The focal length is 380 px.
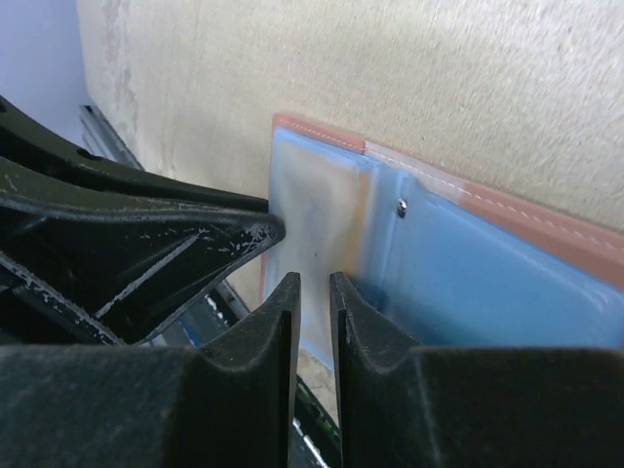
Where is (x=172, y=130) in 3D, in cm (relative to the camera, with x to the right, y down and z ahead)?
(-11.0, -8.2, 28.6)

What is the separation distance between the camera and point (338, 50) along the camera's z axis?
0.443ft

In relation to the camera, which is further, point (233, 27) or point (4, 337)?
point (233, 27)

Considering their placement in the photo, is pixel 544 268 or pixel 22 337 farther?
pixel 22 337

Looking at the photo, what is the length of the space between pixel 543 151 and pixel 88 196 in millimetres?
137

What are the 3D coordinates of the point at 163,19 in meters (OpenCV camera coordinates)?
(-0.106, -0.150, 0.260)

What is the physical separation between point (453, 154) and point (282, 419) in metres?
0.082

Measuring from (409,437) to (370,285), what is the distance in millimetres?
105

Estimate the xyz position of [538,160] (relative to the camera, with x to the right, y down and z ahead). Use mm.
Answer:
(52, -19, 90)

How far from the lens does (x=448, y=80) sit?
10.5 centimetres

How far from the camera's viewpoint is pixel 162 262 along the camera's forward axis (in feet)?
0.497

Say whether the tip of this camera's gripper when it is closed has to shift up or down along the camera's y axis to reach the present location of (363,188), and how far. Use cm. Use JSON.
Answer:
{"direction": "up", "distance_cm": 3.3}

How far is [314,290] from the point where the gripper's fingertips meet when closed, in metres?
0.021

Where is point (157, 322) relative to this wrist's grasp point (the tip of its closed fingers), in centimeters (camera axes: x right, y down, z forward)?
(-6.5, 1.9, 0.8)

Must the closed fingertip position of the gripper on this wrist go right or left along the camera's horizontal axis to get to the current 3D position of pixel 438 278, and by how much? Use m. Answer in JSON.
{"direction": "right", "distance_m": 0.037}

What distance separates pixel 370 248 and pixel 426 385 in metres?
0.105

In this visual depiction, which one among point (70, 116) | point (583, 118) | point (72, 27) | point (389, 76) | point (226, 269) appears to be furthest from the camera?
point (70, 116)

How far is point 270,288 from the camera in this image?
0.203 m

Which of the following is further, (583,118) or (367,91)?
(367,91)

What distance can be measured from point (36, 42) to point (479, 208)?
24.41 inches

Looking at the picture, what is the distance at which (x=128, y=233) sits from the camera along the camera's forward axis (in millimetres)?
141

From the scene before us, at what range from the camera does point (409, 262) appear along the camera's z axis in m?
0.123

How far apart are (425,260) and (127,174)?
0.119 metres

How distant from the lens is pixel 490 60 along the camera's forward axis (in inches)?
3.72

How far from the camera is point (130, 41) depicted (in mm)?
328

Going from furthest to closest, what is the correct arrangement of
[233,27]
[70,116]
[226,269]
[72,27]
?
[70,116], [72,27], [233,27], [226,269]

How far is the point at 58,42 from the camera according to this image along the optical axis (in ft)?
1.658
